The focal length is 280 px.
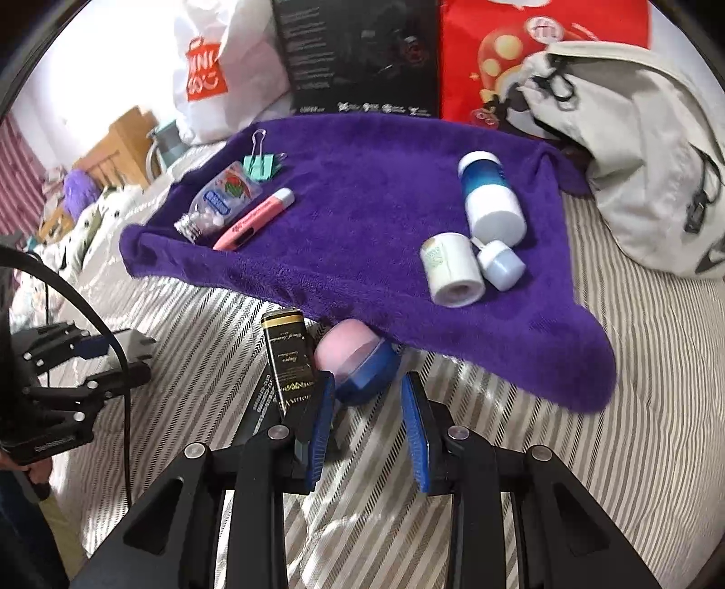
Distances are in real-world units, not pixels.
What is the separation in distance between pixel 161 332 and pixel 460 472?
21.5 centimetres

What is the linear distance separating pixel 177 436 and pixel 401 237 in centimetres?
19.6

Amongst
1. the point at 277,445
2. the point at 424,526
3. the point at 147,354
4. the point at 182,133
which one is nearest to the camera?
the point at 277,445

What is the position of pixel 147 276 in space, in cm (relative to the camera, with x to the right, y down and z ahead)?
(-21.7, -3.1, 20.8)

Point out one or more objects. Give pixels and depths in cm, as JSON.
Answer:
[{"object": "pink-and-blue ball", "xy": [357, 362], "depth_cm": 12.7}, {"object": "black-gold tube", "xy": [287, 357], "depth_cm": 12.8}]

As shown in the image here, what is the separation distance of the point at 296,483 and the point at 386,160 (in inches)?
10.07

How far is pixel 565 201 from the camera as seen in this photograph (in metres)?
0.198

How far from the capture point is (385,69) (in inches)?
9.39

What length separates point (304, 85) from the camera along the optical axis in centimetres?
28.8

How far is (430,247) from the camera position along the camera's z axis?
145 mm

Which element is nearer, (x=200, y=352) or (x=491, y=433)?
(x=491, y=433)

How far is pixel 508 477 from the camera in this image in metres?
0.062

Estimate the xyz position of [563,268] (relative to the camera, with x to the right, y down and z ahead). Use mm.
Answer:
(105, -21, 122)

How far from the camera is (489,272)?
144 millimetres

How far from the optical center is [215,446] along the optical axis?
12.6cm

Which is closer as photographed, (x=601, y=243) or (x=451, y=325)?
(x=451, y=325)

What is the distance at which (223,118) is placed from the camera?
0.299 m

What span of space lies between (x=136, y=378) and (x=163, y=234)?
0.422ft
